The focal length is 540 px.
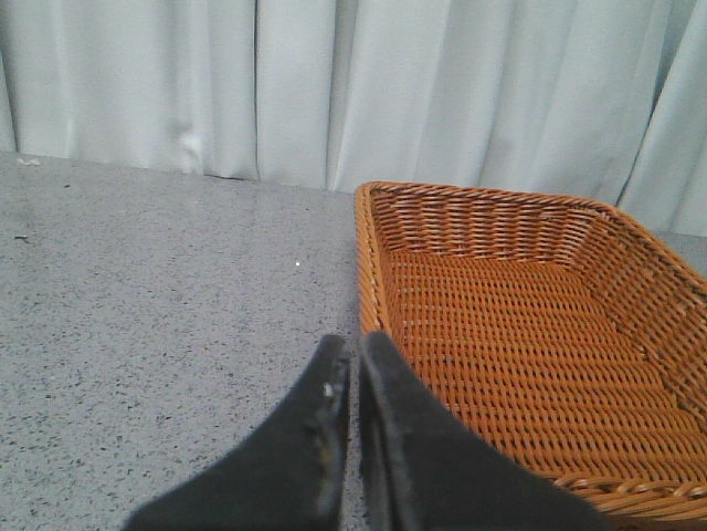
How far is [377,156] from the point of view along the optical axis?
0.633 m

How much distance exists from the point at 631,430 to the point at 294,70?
452 millimetres

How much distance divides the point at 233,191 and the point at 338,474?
1.886ft

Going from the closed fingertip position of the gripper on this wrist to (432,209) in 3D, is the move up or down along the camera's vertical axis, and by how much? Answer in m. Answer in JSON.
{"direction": "up", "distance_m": 0.064}

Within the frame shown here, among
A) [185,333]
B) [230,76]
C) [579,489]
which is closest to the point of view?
[579,489]

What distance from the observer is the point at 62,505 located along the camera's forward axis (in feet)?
0.800

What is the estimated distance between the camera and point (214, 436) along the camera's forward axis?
0.290m

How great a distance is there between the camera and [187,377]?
329 mm

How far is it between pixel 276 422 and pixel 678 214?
0.716 meters

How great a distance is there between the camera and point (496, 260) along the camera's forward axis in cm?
49.9

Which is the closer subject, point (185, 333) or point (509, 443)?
point (509, 443)

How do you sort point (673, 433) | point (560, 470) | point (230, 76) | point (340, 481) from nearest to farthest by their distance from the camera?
1. point (340, 481)
2. point (560, 470)
3. point (673, 433)
4. point (230, 76)

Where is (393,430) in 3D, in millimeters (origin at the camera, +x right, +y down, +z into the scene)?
(5, 25, 73)

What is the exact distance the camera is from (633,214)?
65.1cm

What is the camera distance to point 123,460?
0.270m

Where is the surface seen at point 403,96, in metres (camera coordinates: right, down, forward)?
(0.054, -0.161, 0.598)

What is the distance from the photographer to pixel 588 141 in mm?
599

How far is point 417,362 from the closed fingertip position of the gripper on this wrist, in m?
0.242

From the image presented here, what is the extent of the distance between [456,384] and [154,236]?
30.4 centimetres

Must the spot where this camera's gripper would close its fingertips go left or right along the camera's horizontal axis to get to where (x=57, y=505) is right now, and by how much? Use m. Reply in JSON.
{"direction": "left", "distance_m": 0.131}

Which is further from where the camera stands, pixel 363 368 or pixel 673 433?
pixel 673 433

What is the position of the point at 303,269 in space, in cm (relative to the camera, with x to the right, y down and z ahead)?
(-4.4, 2.2, 46.9)

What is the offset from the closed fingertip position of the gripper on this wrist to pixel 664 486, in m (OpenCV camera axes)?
(0.117, 0.058, 0.091)

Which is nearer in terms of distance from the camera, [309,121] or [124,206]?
[124,206]

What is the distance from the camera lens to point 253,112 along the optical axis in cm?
60.8

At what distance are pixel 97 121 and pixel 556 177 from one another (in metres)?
0.527

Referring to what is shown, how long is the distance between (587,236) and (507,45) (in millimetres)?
232
